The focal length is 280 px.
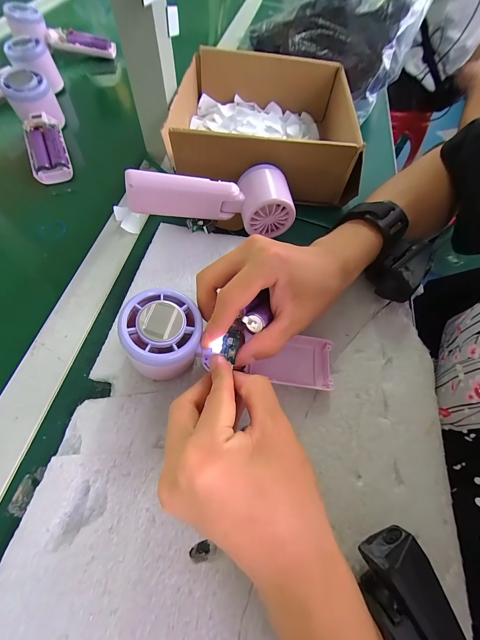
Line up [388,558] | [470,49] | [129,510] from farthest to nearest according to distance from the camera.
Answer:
1. [470,49]
2. [129,510]
3. [388,558]

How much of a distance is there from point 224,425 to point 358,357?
14.9 cm

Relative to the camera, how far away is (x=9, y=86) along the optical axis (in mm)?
345

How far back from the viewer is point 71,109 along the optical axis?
1.558ft

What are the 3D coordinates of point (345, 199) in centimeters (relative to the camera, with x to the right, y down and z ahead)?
(12.8, -14.6, 33.1)

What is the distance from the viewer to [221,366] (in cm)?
18.3

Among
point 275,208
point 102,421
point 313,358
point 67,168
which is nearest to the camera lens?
point 102,421

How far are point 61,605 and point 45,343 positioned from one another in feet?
0.589

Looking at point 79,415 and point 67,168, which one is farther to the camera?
point 67,168

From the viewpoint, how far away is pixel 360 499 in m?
0.191

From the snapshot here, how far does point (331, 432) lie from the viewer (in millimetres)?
212

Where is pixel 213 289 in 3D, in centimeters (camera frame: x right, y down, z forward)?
(-1.9, -2.2, 19.9)

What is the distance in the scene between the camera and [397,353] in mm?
243

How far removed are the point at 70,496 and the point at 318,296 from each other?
21.7 centimetres

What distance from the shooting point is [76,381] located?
0.754 feet

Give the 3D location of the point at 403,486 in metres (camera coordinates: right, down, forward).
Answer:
(0.116, 0.118, 0.196)

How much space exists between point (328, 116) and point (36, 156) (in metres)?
0.407

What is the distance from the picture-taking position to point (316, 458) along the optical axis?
20.3 centimetres

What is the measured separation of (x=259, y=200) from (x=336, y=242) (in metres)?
0.089

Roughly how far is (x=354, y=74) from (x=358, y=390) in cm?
43.7

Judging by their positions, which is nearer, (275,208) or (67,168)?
(275,208)

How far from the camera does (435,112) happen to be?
42.89 inches

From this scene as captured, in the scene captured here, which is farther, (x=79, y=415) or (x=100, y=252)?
(x=100, y=252)
